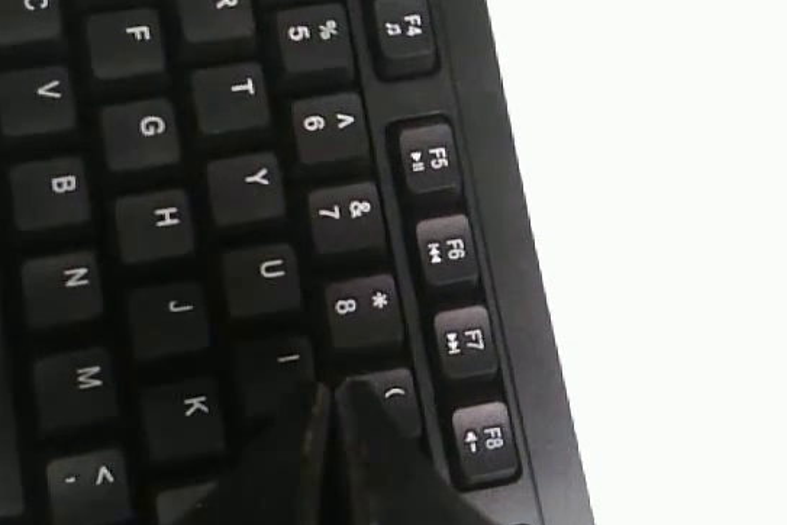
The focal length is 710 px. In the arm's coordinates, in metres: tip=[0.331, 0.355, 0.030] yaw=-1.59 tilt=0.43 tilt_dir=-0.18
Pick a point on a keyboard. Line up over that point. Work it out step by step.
Keyboard: at (150, 126)
Spot straight below the gripper: (320, 450)
Error right in the picture ≈ -0.035 m
Error up in the picture ≈ 0.063 m
Picture right, in the arm's axes = (cos(yaw), sin(yaw)) = (cos(-1.59), sin(-1.59)) = (-0.019, -1.000)
Picture up, in the arm's axes = (-sin(yaw), cos(yaw)) = (1.000, -0.019)
Move = error right * picture right + error up * picture up = -0.035 * (-0.019, -1.000) + 0.063 * (1.000, -0.019) = (0.064, 0.034) m
Target = tip + move = (0.331, 0.355) + (0.064, 0.034) = (0.395, 0.389) m
Distance to move = sqrt(0.064^2 + 0.034^2) = 0.072 m
Lined up already (within 0.02 m)? 0.072 >= 0.02, so no
